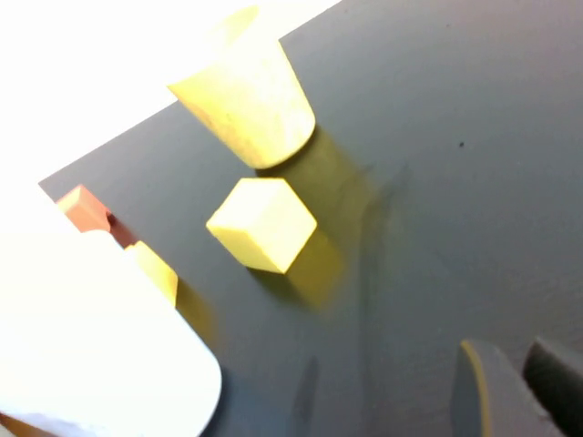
(1) For a person facing the camera, which one is on their left, the yellow cup or the yellow block at (150, 263)?
Solution: the yellow cup
(2) Suppose the camera were aimed squarely at the yellow cup. Which way, right or left, should it pan to center the yellow block at (150, 263)?
Solution: left
